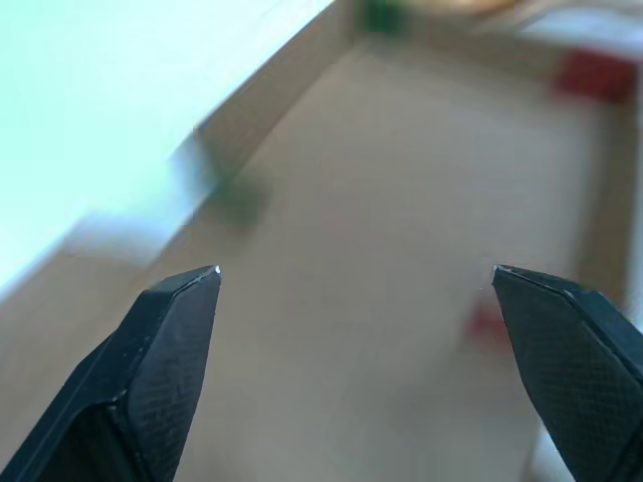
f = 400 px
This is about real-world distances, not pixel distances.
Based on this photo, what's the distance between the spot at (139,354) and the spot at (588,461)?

0.075 m.

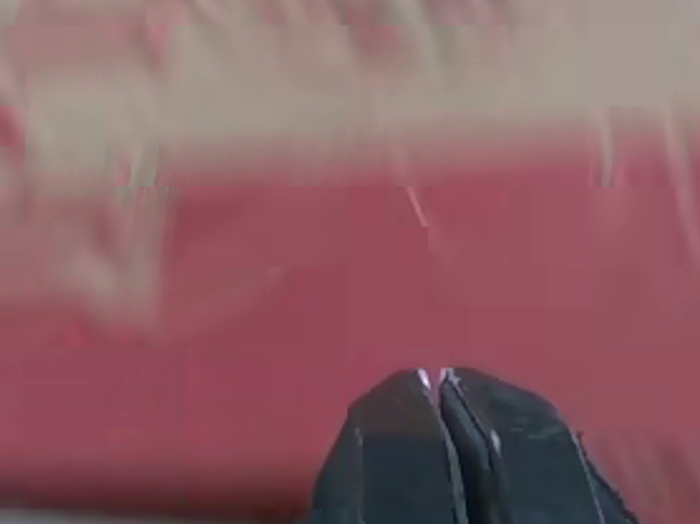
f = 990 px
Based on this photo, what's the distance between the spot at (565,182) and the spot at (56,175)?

0.075 m.

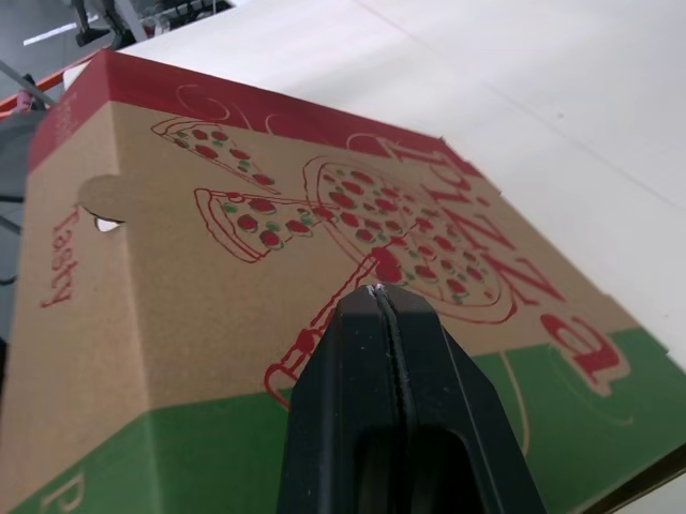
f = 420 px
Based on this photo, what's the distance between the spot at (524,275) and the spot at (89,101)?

0.196 m.

